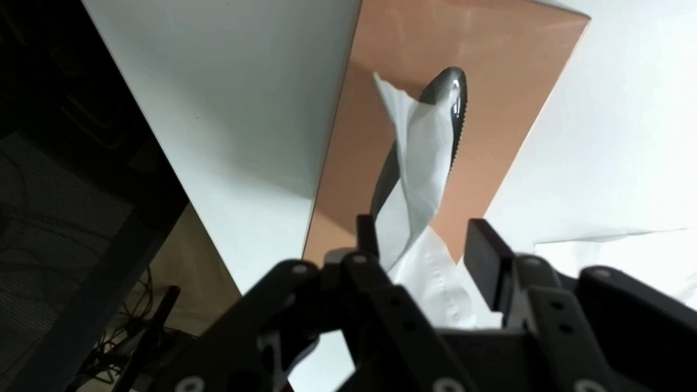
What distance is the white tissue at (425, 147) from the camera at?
17.6 centimeters.

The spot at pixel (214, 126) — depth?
37.6 centimeters.

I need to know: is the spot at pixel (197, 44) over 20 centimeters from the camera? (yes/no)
Yes.

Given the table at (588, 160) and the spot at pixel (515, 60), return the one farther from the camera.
The table at (588, 160).

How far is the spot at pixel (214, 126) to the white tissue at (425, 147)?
26.0 centimeters.

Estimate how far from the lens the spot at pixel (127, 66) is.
34.7 centimeters.

